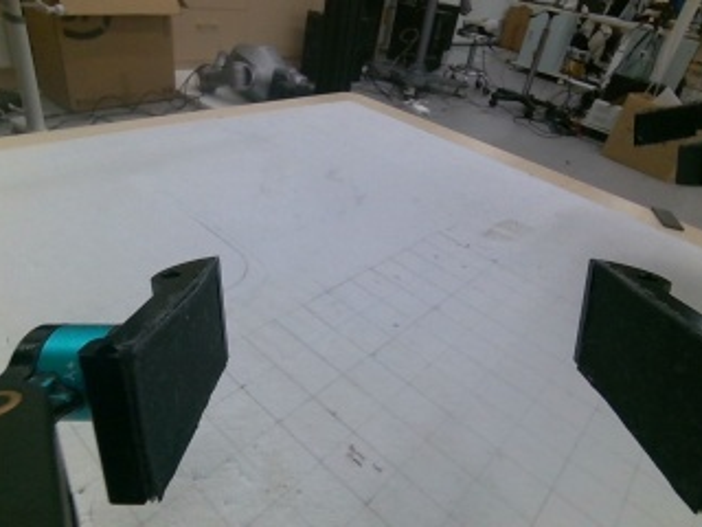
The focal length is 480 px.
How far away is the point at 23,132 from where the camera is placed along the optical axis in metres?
1.754

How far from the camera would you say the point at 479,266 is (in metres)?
0.321

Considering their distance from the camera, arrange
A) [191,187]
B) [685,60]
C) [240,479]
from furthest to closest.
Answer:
[685,60]
[191,187]
[240,479]

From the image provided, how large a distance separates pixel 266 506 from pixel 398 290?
0.147 metres

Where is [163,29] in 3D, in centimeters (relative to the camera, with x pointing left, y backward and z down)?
(86.9, -220.2, -108.3)

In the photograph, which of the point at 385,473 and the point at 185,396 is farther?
the point at 385,473

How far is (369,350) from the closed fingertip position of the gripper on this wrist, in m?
0.129

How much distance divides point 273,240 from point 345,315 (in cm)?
8.0

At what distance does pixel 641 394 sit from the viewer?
3.23 inches

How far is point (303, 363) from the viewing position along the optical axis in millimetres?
223

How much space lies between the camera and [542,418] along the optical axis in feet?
0.715

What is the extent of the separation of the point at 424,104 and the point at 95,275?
312.5 centimetres

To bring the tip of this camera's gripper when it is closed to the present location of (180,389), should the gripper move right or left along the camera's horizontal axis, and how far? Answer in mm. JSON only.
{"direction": "left", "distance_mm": 39}

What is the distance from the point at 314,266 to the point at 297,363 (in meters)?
0.081

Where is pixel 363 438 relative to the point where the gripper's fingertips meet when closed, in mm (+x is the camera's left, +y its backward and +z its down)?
(6, -81, 64)

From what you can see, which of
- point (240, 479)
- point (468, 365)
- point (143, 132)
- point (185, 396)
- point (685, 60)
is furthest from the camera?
point (685, 60)

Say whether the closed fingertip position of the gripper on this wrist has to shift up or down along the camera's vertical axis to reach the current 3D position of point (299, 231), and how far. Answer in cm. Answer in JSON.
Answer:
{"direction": "up", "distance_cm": 2.9}

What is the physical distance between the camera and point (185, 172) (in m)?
0.365

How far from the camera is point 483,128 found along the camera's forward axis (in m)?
2.902

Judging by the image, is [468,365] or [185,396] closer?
[185,396]

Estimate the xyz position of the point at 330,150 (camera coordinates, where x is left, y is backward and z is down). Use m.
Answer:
(0.020, -0.452, -0.107)

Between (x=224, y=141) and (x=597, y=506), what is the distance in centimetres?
38.3

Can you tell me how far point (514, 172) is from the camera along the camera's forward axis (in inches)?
19.14

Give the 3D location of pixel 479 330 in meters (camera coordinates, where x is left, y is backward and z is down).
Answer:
(-0.071, -0.264, 0.037)

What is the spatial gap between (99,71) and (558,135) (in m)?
2.617

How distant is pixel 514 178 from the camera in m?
0.470

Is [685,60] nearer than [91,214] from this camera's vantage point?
No
